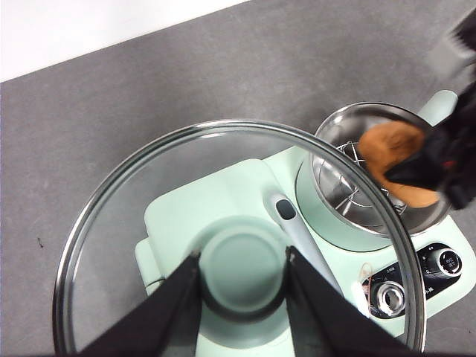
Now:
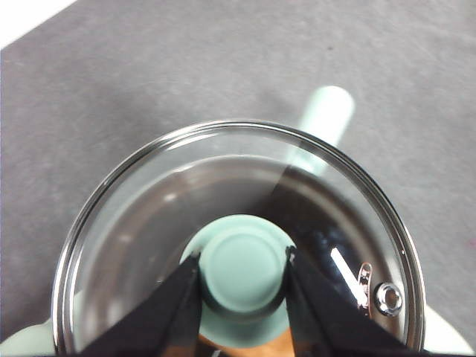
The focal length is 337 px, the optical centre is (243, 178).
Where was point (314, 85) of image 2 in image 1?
[424, 94]
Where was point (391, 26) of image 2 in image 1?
out of view
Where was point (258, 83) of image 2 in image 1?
[387, 81]
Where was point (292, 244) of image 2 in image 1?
moved
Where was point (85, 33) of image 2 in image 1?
[282, 14]
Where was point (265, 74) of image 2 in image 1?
[393, 77]
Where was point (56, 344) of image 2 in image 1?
moved
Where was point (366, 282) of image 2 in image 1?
moved
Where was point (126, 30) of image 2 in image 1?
[308, 20]
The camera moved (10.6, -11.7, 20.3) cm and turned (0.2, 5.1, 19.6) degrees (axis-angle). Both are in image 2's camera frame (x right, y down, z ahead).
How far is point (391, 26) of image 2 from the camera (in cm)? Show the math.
Match in image 1: out of view, so can't triangulate
Depth ≈ 42.4 cm
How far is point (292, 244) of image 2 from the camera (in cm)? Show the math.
Match in image 1: it moved, so can't triangulate
Depth ≈ 12.5 cm
